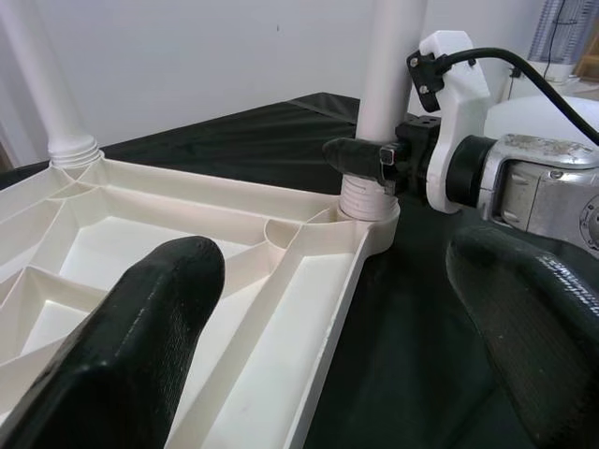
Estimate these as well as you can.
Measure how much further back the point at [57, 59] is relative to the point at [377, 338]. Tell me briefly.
Around 11.0 cm deeper.
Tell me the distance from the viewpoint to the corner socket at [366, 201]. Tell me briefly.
32.2 cm or so.
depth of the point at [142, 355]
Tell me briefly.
Estimated at 6.0 cm.
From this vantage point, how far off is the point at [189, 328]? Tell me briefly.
Close to 8.0 cm.
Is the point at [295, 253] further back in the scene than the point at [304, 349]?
Yes
